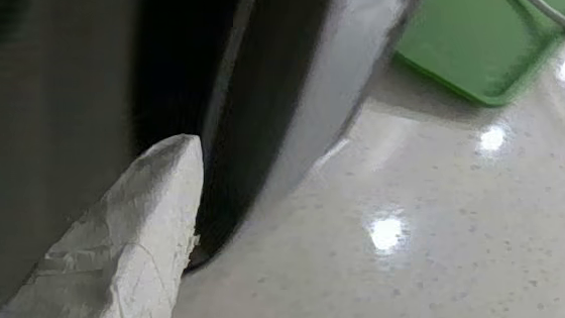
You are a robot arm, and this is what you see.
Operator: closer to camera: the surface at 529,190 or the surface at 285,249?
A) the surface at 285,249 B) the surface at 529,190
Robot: A
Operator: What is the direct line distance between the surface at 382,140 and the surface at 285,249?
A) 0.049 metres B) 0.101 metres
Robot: B
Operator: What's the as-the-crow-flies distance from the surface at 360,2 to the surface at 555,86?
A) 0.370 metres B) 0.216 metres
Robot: A
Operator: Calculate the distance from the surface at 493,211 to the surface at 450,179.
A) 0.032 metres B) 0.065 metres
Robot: A
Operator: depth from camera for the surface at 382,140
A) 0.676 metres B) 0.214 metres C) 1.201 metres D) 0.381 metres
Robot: D
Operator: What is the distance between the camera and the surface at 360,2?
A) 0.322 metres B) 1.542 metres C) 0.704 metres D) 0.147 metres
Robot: D
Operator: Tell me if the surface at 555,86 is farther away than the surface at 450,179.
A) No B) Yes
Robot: B
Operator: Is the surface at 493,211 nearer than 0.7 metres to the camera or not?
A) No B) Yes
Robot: B
